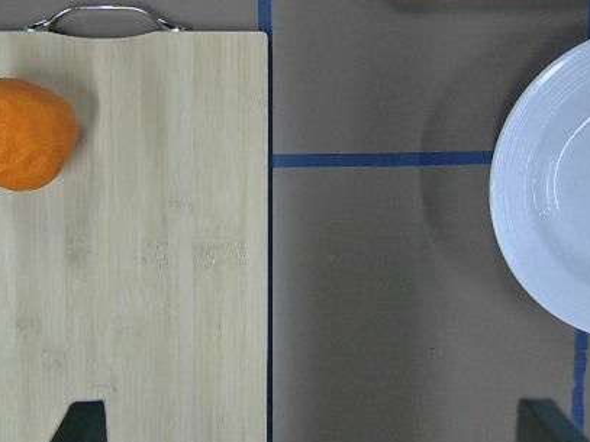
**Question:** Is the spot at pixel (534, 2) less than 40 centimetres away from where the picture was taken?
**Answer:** No.

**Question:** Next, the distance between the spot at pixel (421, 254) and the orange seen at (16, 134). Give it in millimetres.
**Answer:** Around 303 millimetres.

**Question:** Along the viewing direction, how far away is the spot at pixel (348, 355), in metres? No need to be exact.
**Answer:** Around 0.53 metres.

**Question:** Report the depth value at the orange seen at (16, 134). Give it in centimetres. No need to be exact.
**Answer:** Around 41 centimetres.

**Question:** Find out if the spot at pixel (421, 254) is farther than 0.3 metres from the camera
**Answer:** Yes.

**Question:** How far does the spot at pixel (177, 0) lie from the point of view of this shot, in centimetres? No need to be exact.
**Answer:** Around 48 centimetres.

